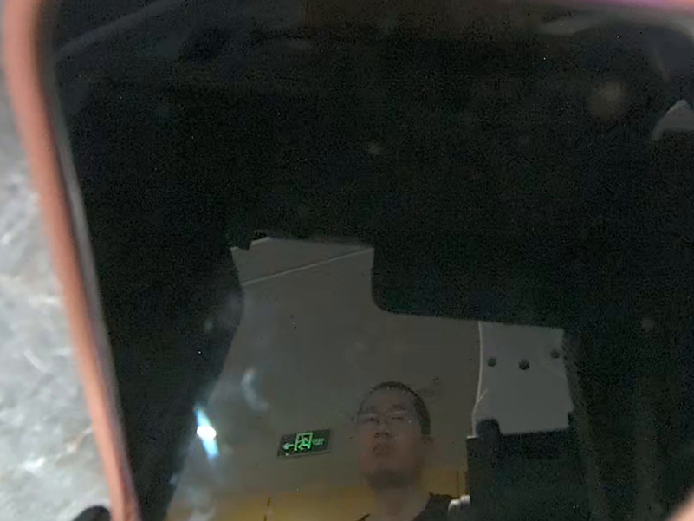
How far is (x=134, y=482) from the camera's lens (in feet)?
0.271

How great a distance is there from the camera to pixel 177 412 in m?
0.078

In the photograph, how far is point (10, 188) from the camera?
0.198 ft

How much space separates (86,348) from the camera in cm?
6.7

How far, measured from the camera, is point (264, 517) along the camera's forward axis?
9.6 cm

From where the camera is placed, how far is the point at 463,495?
89 millimetres

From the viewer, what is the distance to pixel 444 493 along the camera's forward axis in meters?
0.090

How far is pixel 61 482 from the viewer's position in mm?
98

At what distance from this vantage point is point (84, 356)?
0.221 ft
